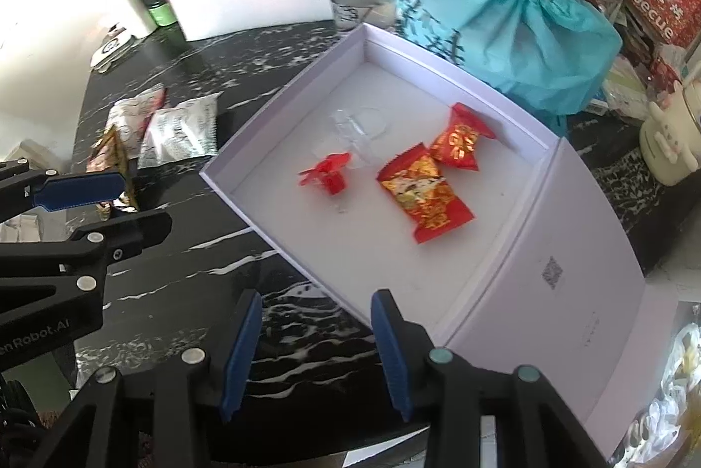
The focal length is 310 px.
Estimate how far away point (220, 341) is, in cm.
8.5
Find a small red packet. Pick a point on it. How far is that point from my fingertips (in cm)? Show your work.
Where the fingertips would meet: at (320, 298), depth: about 12.9 cm
Small red packet: at (411, 177), depth: about 24.9 cm
Ahead = object depth - fingertip depth = 24.9 - 12.9 = 12.0 cm
Right of the fingertips: about 7.7 cm
Down from the fingertips: about -6.7 cm
Total distance = sqrt(ahead^2 + right^2 + down^2) = sqrt(12.0^2 + 7.7^2 + (-6.7)^2) = 15.8 cm
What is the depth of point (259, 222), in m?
0.271
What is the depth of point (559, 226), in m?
0.181
